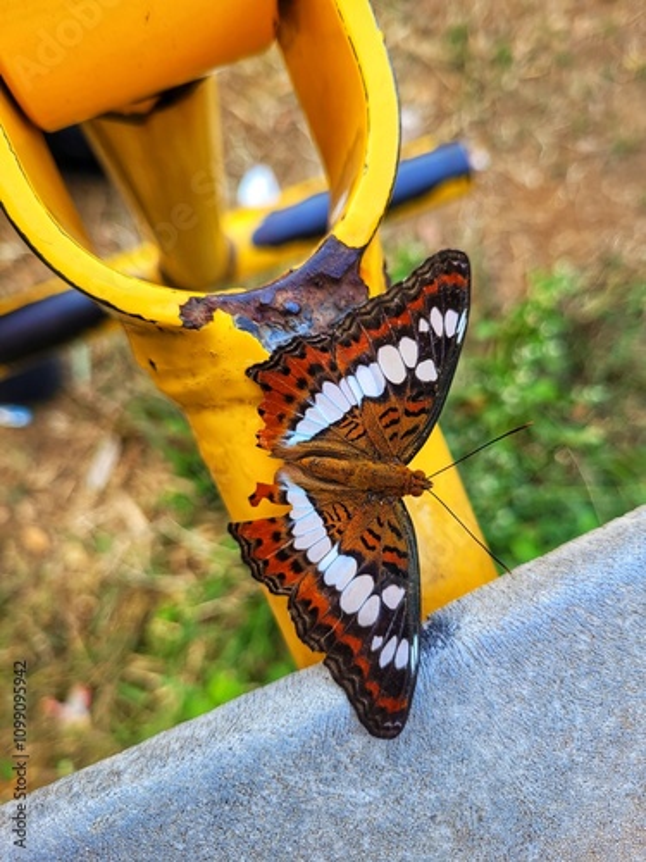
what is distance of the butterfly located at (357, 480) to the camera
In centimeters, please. The butterfly located at (357, 480) sits 20.2 cm from the camera.
